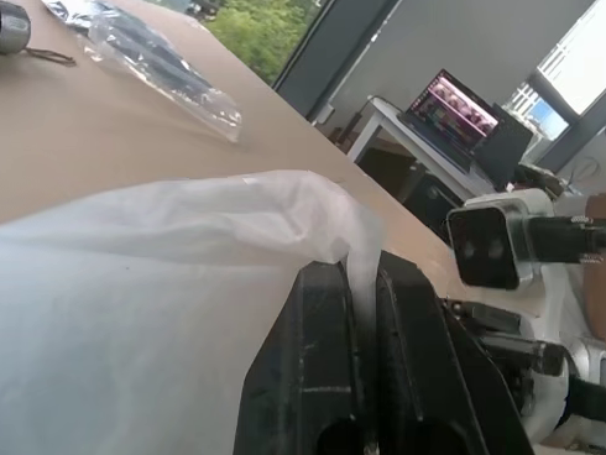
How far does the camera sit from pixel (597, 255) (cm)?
22.2
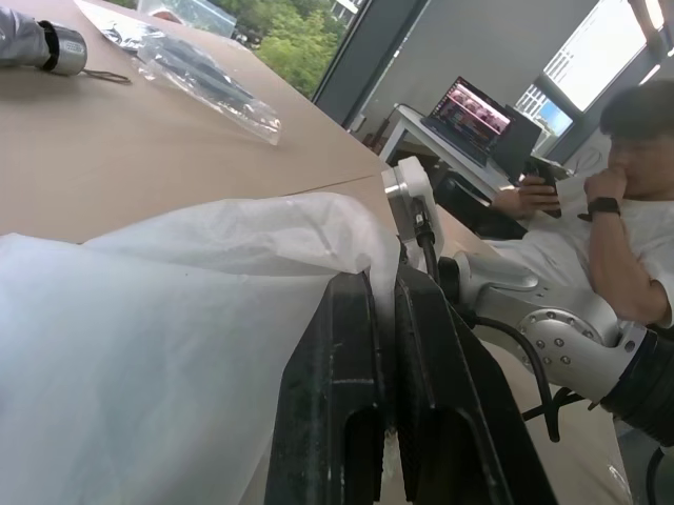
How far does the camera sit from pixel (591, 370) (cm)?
25.5
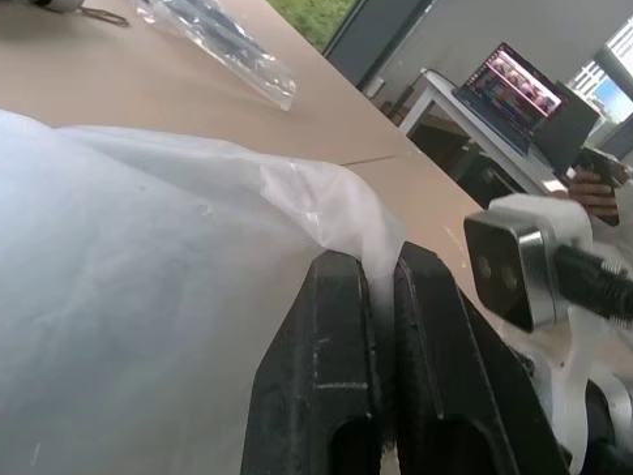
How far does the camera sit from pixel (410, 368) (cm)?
6.7
